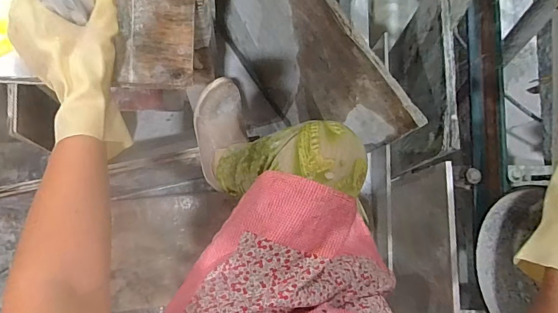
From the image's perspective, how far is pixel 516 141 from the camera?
4.408 feet

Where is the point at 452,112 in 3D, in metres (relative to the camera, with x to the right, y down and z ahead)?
(0.279, -0.070, 0.671)

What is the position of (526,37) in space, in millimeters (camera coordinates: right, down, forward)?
(541, -258, 927)

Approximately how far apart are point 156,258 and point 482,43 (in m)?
0.960

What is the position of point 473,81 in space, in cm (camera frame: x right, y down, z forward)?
(38.7, -14.8, 83.5)

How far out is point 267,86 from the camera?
3.975ft

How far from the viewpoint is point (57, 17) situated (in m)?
0.365

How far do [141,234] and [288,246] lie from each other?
0.827 m

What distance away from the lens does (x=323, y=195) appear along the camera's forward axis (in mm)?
423

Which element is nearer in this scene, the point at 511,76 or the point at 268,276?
the point at 268,276

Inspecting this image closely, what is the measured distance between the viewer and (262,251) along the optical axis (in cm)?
42.1

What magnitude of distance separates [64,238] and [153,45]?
0.762ft

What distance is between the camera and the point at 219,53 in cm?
129.3

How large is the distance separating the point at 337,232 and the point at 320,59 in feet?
1.486

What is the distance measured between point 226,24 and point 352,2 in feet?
1.158

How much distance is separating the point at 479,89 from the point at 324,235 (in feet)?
1.846

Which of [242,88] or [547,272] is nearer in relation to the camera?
[547,272]

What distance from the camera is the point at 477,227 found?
789 millimetres

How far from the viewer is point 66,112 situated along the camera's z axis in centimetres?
37.2

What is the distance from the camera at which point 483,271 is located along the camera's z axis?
0.775m

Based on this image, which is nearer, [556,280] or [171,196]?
[556,280]

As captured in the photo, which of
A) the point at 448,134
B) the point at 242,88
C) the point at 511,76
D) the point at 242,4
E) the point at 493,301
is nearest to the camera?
the point at 448,134

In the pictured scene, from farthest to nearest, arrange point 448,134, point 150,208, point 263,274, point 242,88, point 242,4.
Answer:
point 242,88
point 150,208
point 242,4
point 448,134
point 263,274
